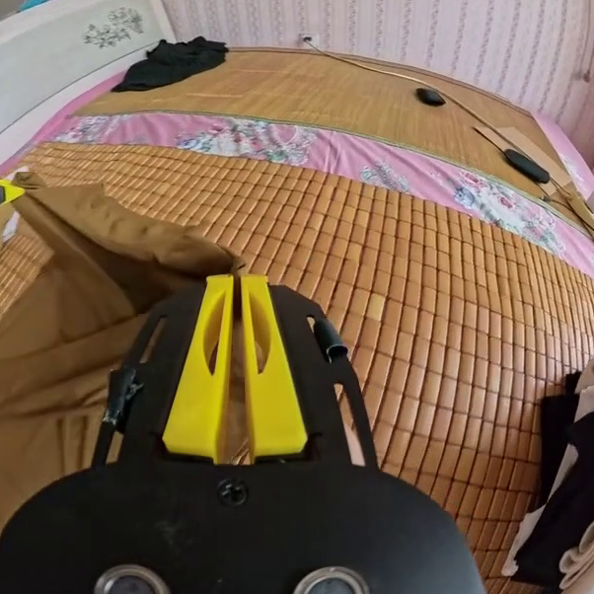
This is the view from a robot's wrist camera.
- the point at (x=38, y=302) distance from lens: 13 in
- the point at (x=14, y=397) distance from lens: 10 in
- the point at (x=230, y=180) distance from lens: 21 in
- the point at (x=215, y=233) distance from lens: 17 in
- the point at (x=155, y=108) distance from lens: 29 in
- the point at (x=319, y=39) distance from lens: 43 in
